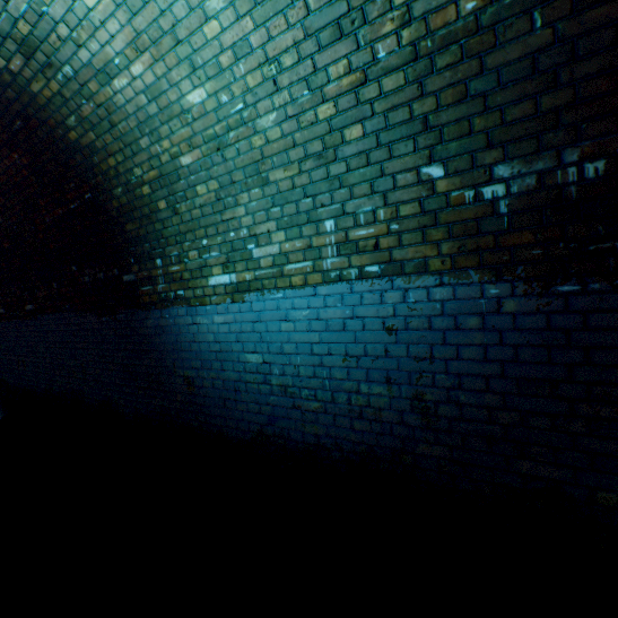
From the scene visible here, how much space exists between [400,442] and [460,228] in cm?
146

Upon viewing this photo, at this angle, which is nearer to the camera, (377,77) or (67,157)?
(377,77)

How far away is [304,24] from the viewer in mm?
2257

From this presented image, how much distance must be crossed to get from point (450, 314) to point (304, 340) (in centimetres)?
114

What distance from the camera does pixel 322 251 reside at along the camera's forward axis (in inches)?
108

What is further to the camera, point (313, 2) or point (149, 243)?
point (149, 243)

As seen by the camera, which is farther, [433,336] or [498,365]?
[433,336]

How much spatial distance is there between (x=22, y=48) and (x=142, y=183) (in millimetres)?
1355

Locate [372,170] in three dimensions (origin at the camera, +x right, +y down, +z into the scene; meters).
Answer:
(0.42, -0.92, 2.43)

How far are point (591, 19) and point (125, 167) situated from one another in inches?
147

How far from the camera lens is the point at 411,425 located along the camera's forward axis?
2450mm

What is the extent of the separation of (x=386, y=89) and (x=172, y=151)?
2.03 meters

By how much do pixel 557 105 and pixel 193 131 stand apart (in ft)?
8.45

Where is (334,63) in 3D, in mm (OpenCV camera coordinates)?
(161, -1534, 2306)

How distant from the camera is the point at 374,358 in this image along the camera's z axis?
2577 mm

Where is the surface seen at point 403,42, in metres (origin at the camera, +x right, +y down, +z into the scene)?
(0.53, -1.50, 2.08)

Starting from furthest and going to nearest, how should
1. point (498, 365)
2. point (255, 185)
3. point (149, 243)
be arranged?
point (149, 243)
point (255, 185)
point (498, 365)

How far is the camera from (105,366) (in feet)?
15.9

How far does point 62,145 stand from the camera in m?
3.91

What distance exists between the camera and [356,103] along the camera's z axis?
7.71 feet

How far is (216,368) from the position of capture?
3557 millimetres

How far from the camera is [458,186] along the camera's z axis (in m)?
2.16

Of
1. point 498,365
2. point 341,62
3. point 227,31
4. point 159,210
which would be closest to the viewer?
point 498,365
